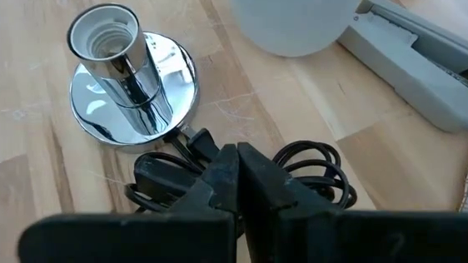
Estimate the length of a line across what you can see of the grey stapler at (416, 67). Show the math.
Actual size: about 5.7 cm
Endpoints: (401, 97), (438, 26)
Size in pixels = sqrt((438 - 401)^2 + (97 - 26)^2) = 80 px
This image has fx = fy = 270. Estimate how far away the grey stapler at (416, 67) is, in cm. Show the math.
Distance from the camera = focal length * actual size / size in pixels = 270 * 5.7 / 80 = 19.2 cm
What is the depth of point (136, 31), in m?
0.154
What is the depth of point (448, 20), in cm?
24.6
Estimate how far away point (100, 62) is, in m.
0.147
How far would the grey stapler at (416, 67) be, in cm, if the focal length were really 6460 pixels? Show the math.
Distance from the camera = focal length * actual size / size in pixels = 6460 * 5.7 / 80 = 460.3 cm
